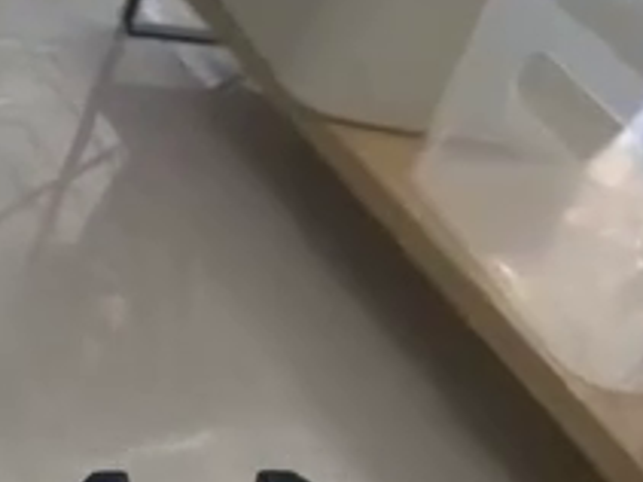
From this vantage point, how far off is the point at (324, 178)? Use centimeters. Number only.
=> 46.9
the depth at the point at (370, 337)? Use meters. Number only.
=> 0.380
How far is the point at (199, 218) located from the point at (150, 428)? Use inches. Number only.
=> 4.8
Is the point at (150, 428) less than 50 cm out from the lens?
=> yep
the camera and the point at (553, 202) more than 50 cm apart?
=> nope
